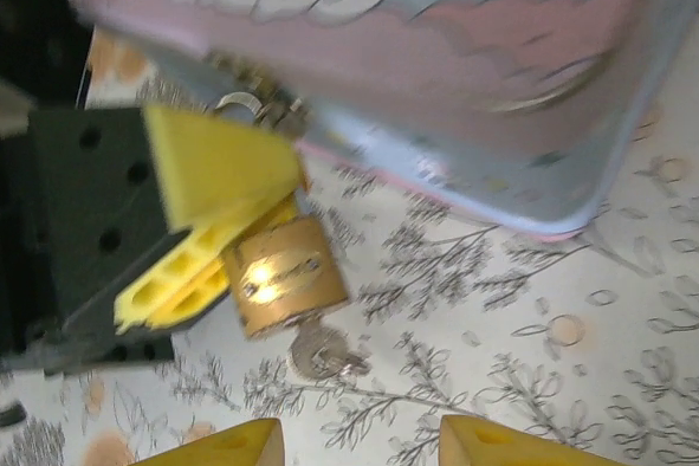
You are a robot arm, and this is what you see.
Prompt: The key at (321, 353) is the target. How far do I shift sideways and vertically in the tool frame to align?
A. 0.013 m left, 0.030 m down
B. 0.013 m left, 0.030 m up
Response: A

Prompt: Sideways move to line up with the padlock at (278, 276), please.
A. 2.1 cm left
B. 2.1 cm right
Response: A

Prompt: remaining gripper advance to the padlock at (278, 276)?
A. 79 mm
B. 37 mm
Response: B

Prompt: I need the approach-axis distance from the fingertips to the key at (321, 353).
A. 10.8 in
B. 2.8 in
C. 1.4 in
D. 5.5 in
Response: B

